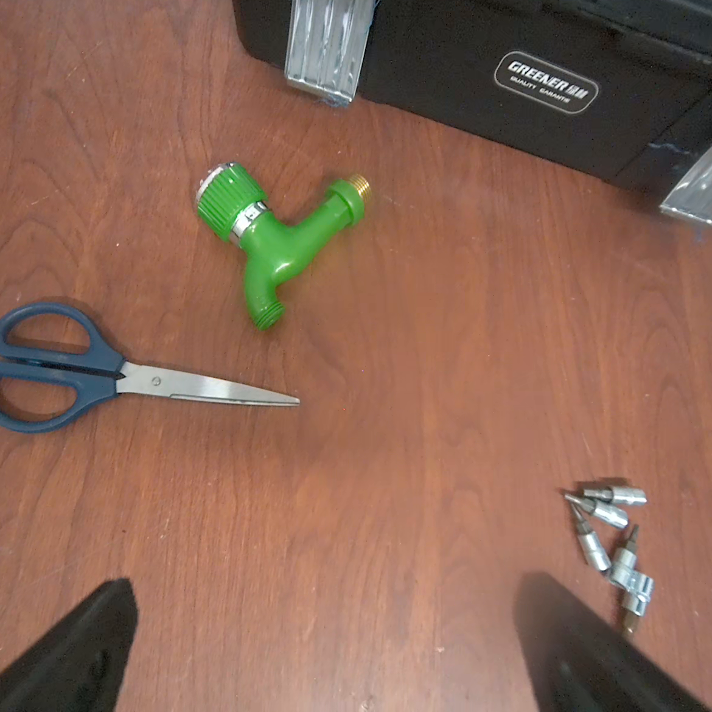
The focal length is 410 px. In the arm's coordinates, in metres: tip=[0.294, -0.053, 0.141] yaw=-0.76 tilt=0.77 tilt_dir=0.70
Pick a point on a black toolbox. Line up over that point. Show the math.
Black toolbox: at (543, 77)
Going straight down, the gripper lands at: (304, 534)
Gap right in the picture ≈ 0.133 m
Gap up in the picture ≈ 0.236 m
Picture right, in the arm's axes = (cos(yaw), sin(yaw)) = (cos(-0.76), sin(-0.76)) = (0.725, -0.689)
Picture up, in the arm's axes = (-sin(yaw), cos(yaw)) = (0.689, 0.725)
Move = gap right × picture right + gap up × picture up = 0.133 × (0.725, -0.689) + 0.236 × (0.689, 0.725) = (0.259, 0.079) m
Target = tip + move = (0.294, -0.053) + (0.259, 0.079) = (0.553, 0.026) m
Distance to move = √(0.259² + 0.079²) = 0.271 m
Lined up before the move (within 0.02 m)? 0.271 ≥ 0.02, so no
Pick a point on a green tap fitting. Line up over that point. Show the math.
Green tap fitting: at (279, 247)
Going straight down, the gripper lands at: (304, 534)
Gap right in the picture ≈ -0.018 m
Gap up in the picture ≈ 0.144 m
Picture right, in the arm's axes = (cos(yaw), sin(yaw)) = (cos(-0.76), sin(-0.76)) = (0.725, -0.689)
Picture up, in the arm's axes = (-sin(yaw), cos(yaw)) = (0.689, 0.725)
Move = gap right × picture right + gap up × picture up = -0.018 × (0.725, -0.689) + 0.144 × (0.689, 0.725) = (0.086, 0.117) m
Target = tip + move = (0.294, -0.053) + (0.086, 0.117) = (0.380, 0.064) m
Distance to move = √(0.086² + 0.117²) = 0.145 m
Lined up before the move (within 0.02 m)? 0.145 ≥ 0.02, so no
